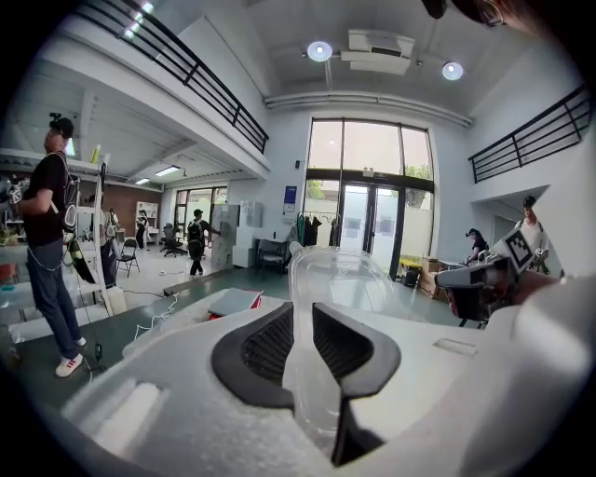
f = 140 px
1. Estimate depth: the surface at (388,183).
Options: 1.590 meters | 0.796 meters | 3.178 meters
3.178 meters
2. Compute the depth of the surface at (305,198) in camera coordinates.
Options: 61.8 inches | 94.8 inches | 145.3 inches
145.3 inches
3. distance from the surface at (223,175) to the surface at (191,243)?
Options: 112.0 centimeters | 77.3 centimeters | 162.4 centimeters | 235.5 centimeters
235.5 centimeters
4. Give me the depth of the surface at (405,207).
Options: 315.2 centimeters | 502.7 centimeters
315.2 centimeters
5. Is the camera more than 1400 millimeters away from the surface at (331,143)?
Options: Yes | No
Yes
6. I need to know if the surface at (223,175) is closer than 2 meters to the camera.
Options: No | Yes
No
